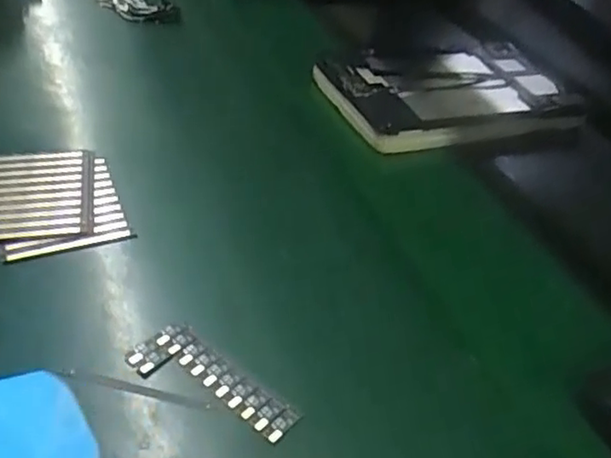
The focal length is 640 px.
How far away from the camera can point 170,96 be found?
2.816 ft

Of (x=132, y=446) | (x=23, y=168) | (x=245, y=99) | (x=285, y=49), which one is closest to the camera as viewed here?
(x=132, y=446)

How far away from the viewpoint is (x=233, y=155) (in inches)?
37.90

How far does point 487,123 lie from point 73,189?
1.244 ft

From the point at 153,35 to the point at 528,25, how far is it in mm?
611

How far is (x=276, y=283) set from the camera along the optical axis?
1.110 meters

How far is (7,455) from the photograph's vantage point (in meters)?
0.213

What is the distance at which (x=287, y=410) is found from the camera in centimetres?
34.7

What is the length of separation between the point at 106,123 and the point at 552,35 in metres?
0.699

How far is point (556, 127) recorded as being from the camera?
65.1 cm

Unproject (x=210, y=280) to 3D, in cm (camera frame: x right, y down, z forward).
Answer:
(-16.6, 9.1, 112.1)

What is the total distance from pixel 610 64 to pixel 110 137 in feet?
2.425

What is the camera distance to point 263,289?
43.91 inches

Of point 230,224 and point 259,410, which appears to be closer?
point 259,410

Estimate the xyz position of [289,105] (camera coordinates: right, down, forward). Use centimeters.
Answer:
(-2.3, -17.5, 90.3)

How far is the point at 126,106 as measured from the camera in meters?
0.877

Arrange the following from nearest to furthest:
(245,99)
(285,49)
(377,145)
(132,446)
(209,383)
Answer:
(132,446), (209,383), (377,145), (245,99), (285,49)

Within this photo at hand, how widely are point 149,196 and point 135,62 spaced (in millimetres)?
268

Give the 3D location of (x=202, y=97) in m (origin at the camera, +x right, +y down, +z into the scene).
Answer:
(-0.138, -0.177, 0.856)

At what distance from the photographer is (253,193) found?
102.5cm

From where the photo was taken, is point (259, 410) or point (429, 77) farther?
point (429, 77)

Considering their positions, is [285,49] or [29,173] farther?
[285,49]

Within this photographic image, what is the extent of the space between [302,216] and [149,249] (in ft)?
0.875
